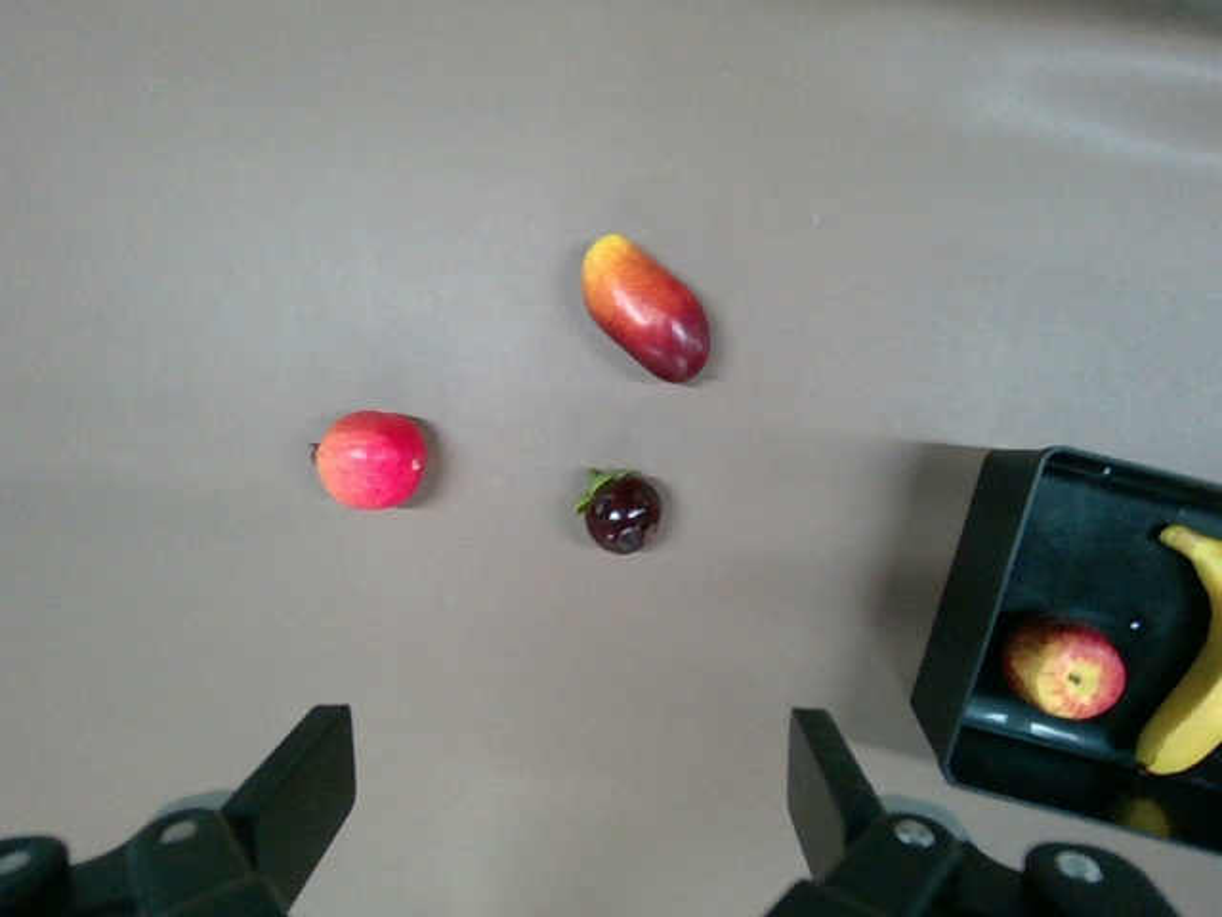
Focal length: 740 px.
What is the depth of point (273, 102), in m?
0.58
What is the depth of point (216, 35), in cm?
58.2
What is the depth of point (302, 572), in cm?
62.6
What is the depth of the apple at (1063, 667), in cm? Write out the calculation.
True span ≈ 6.9 cm
Edge pixels: (1042, 710), (1085, 624)
Span in pixels = √((1085 - 1042)² + (710 - 624)²) = 96 px
Depth = focal length × true span / span in pixels = 740 × 6.9 / 96 = 53.2 cm
